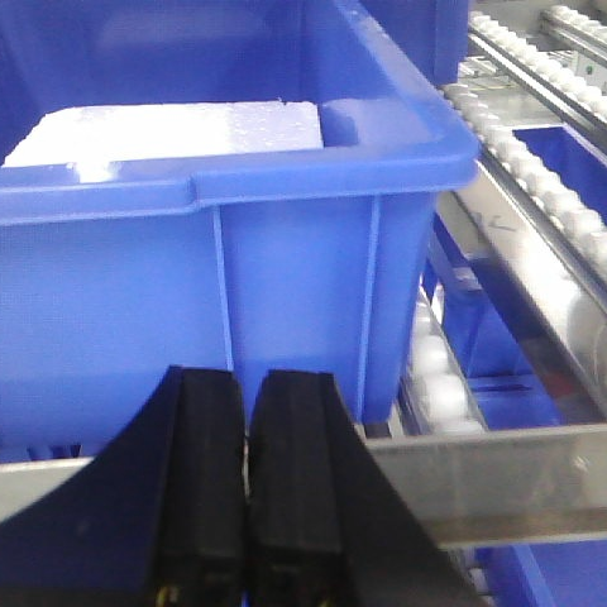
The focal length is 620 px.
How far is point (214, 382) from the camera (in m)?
0.11
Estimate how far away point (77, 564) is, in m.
0.07
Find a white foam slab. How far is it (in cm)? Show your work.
Pixel: (170, 134)
Opposite edges: (27, 137), (317, 123)
Size in pixels = sqrt((317 - 27)**2 + (137 - 123)**2) = 290 px
Actual size ~ 24.1 cm
Distance = focal length * actual size / size in pixels = 620 * 24.1 / 290 = 51.5 cm
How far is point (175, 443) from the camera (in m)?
0.09
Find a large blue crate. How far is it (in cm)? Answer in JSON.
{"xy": [158, 239], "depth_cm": 26.4}
